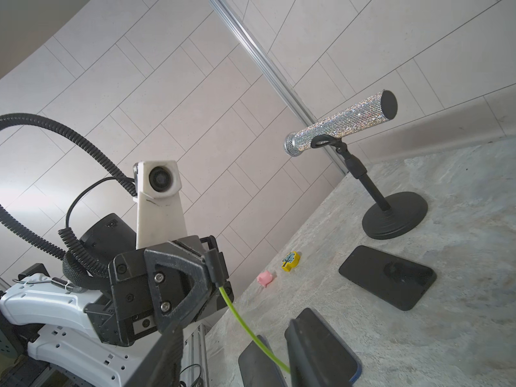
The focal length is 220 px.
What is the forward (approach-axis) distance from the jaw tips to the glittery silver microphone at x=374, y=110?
That'd be 263 millimeters.
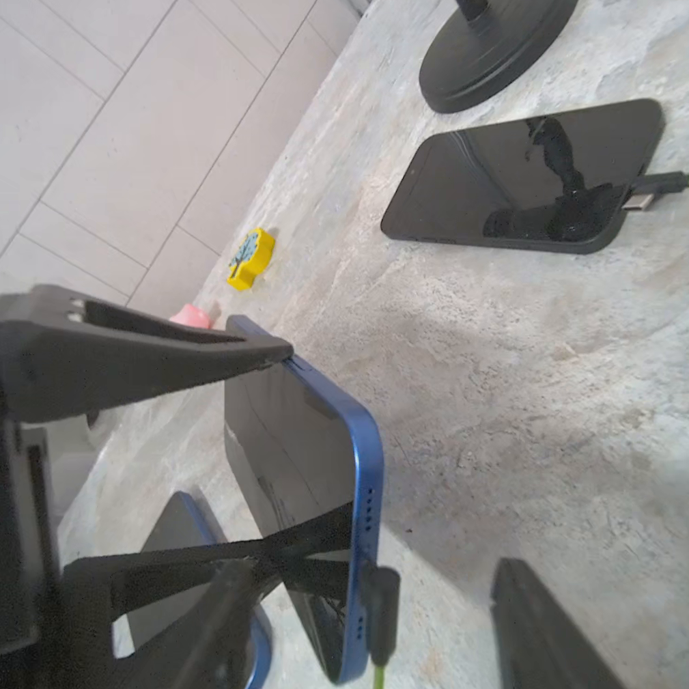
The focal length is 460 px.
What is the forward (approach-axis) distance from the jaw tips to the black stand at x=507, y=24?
That'd be 273 millimeters.
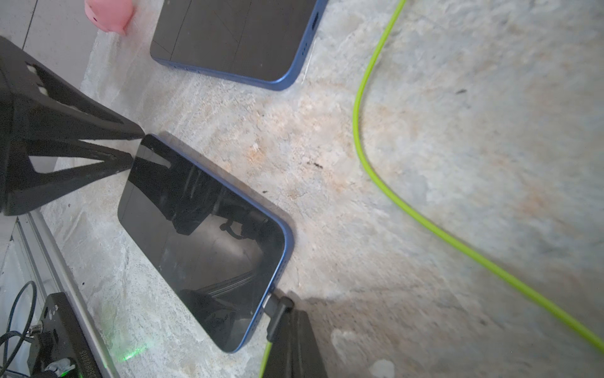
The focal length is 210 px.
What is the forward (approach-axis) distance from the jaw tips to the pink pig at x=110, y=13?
That'd be 205 millimeters.
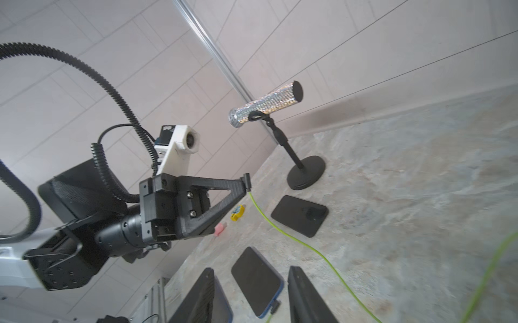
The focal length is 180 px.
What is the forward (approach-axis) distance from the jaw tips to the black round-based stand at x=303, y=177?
That'd be 369 millimeters.
